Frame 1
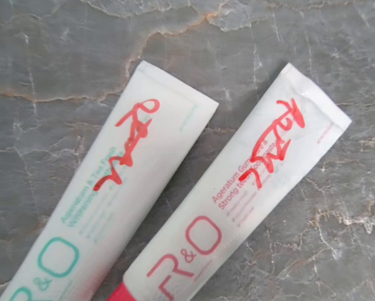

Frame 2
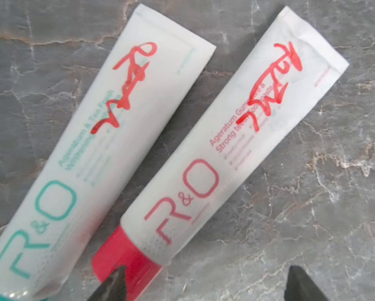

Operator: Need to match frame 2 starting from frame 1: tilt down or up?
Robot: down
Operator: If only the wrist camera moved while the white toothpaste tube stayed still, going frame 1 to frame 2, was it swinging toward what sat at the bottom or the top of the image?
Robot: the bottom
